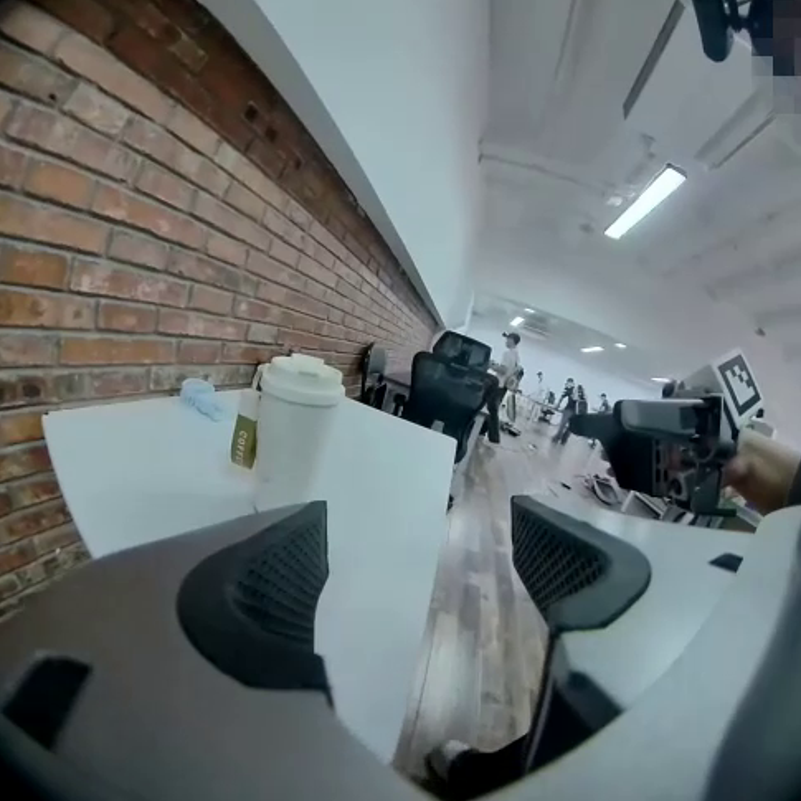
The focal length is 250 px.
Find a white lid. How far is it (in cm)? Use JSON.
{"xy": [296, 379], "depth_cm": 21.7}
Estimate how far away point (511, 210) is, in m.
2.60
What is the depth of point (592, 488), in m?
2.75
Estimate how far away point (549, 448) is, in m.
4.25
